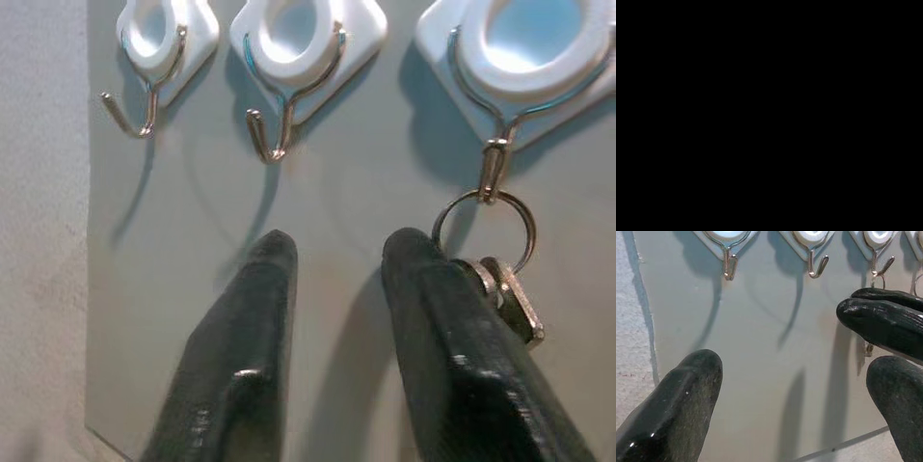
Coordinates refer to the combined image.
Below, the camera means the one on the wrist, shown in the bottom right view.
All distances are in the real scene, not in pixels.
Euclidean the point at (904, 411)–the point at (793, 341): 119 mm
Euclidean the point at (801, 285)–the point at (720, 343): 74 mm
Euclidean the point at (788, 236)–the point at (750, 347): 82 mm
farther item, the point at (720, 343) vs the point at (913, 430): the point at (720, 343)
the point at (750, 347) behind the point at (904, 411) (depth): 102 mm
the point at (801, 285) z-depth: 179 mm
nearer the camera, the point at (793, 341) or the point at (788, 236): the point at (788, 236)
